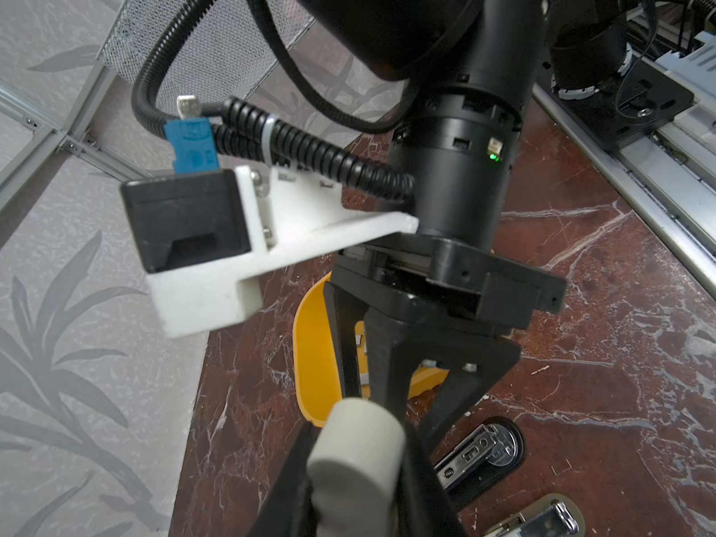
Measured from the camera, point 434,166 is 5 in away.
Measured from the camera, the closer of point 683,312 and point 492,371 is point 492,371.
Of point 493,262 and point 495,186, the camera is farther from point 495,186.
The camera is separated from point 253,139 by 4 in.
